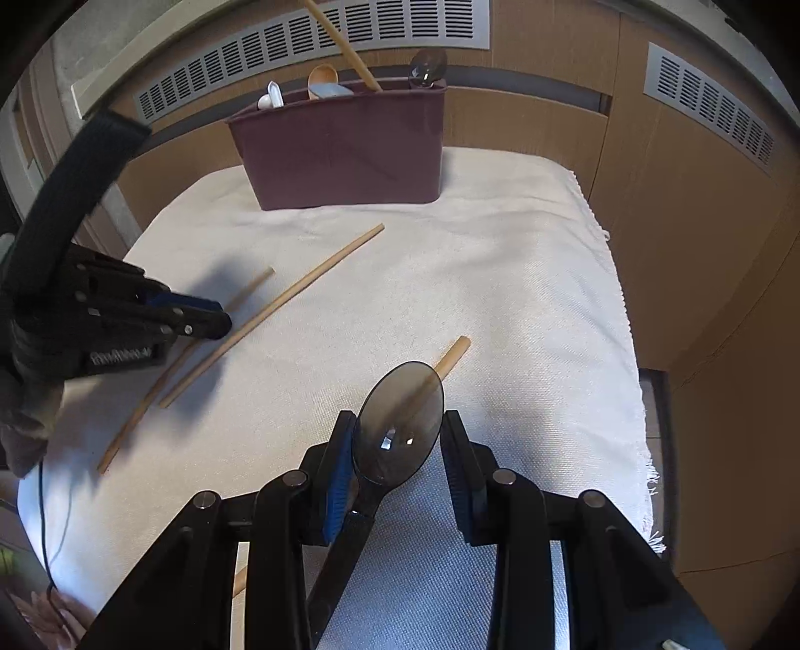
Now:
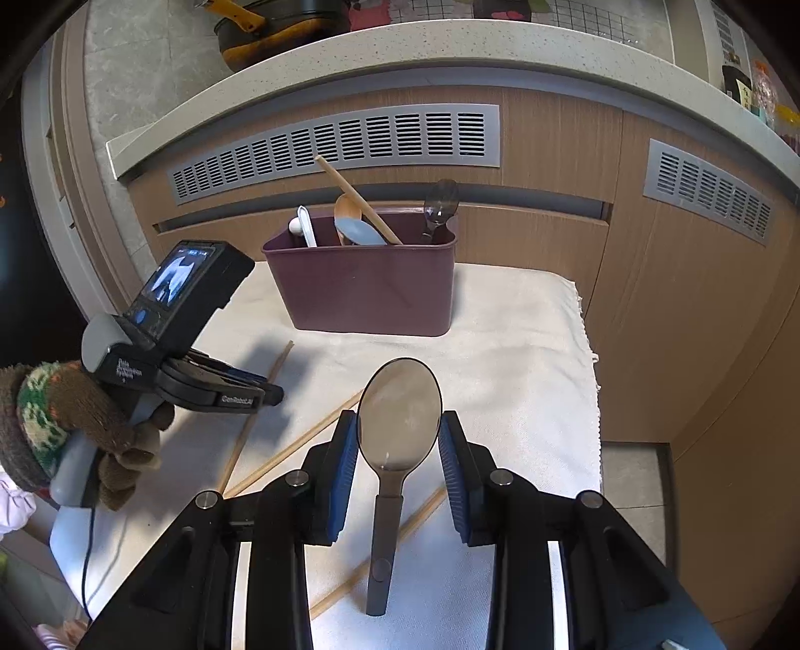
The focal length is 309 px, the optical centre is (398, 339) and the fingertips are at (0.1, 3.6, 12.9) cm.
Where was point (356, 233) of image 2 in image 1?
[331, 94]
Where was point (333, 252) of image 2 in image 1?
[304, 107]
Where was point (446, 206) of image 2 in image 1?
[433, 68]
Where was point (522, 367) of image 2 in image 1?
[527, 228]
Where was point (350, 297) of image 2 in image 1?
[323, 167]
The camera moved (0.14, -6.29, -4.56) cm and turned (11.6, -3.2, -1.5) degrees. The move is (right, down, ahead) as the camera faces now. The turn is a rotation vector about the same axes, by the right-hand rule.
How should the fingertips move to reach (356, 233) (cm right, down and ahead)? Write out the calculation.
Same point in image 1: (331, 94)
Lens distortion: too large to triangulate
Depth ≈ 27.6 cm
Right of the camera ≈ -4.0 cm
Down from the camera ≈ -10.0 cm
Offset = (right, down, depth) - fingertips = (-4.0, -10.0, 27.6) - (0.1, 3.6, 12.9) = (-4.1, -13.6, 14.7) cm
If I closed now, would that point be between the fingertips? no
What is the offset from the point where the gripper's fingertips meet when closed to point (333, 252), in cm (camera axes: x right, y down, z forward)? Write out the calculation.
Same point in image 1: (304, 107)
Lens distortion: too large to triangulate
Depth ≈ 26.2 cm
Right of the camera ≈ -5.8 cm
Down from the camera ≈ -7.8 cm
Offset = (right, down, depth) - fingertips = (-5.8, -7.8, 26.2) - (0.1, 3.6, 12.9) = (-5.9, -11.4, 13.3) cm
If I closed now, would that point be between the fingertips? no
